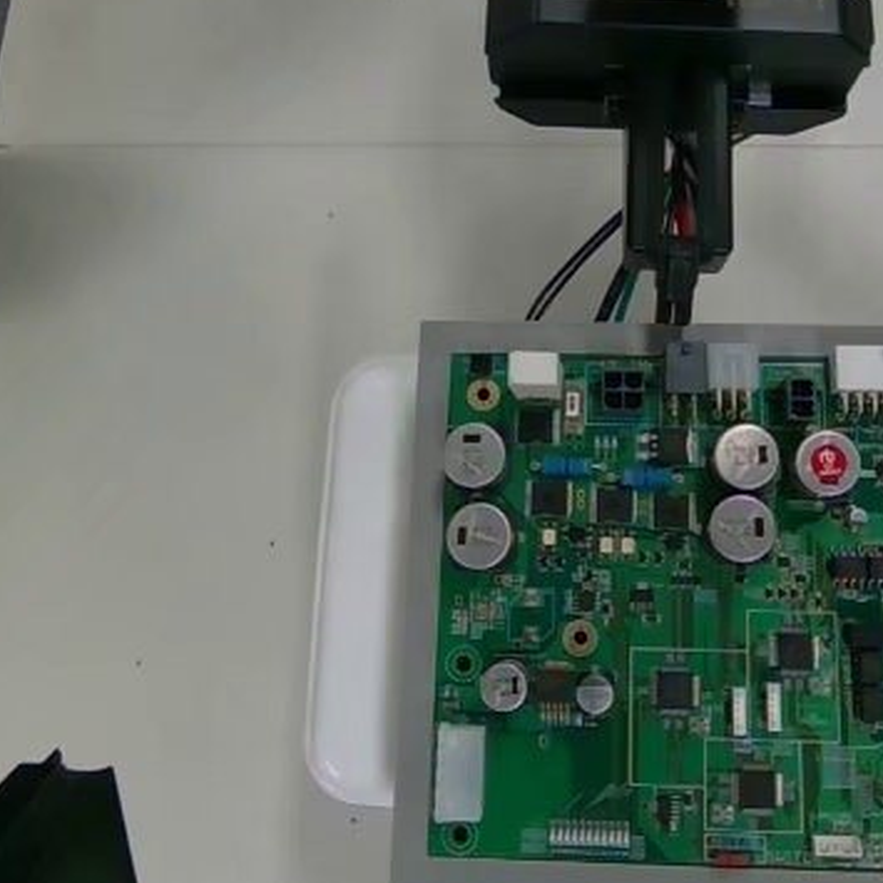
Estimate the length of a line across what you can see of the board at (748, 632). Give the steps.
True span ≈ 13.5 cm
Opposite edges: (741, 866), (758, 359)
Span in pixels = √((758 - 741)² + (866 - 359)²) = 507 px
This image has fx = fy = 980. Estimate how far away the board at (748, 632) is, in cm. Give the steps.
Distance from the camera = focal length · true span / span in pixels = 980 · 13.5 / 507 = 26.1 cm
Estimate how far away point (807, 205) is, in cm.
45.9
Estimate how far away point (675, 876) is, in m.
0.259
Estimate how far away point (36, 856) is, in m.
0.079
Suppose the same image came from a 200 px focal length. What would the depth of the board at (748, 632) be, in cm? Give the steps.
Distance from the camera = focal length · true span / span in pixels = 200 · 13.5 / 507 = 5.3 cm
